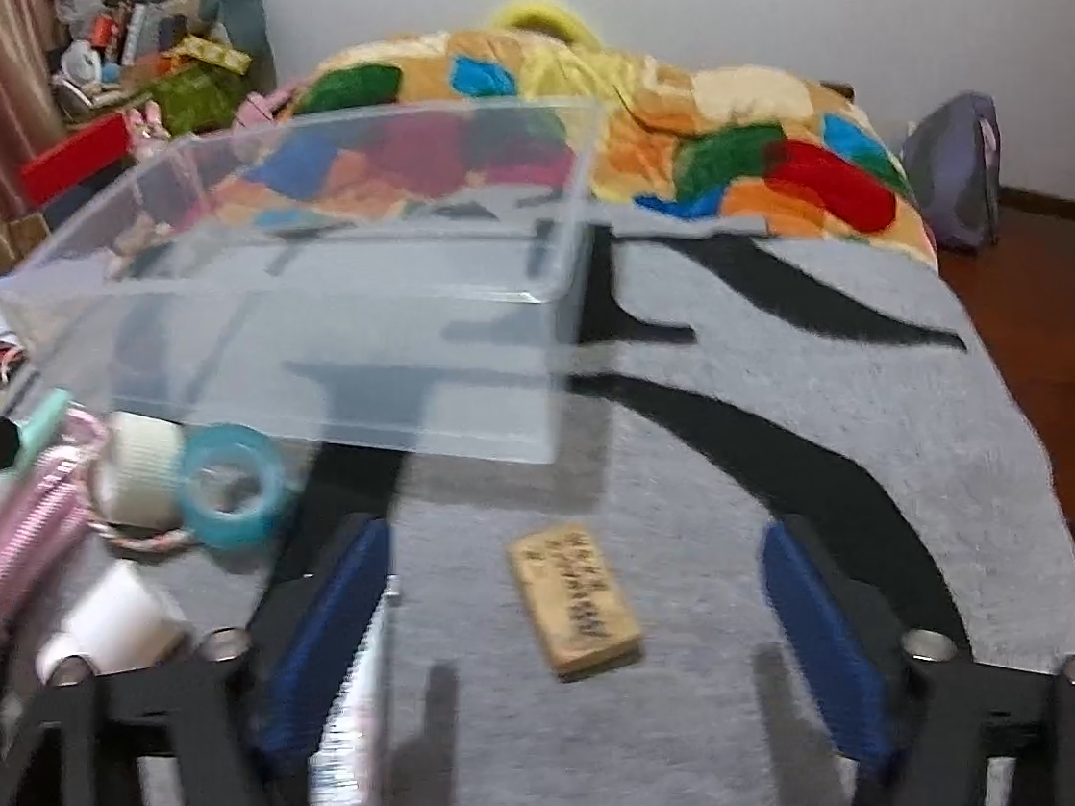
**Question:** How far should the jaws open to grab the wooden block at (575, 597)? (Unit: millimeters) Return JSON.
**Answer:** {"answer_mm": 24}

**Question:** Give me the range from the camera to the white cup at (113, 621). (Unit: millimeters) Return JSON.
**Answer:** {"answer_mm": 120}

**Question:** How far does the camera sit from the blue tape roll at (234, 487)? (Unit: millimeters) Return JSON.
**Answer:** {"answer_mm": 190}

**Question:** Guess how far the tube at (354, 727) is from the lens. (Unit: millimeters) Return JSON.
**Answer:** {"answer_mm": 118}

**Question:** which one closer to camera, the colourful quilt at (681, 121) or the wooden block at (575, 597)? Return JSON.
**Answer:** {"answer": "wooden block"}

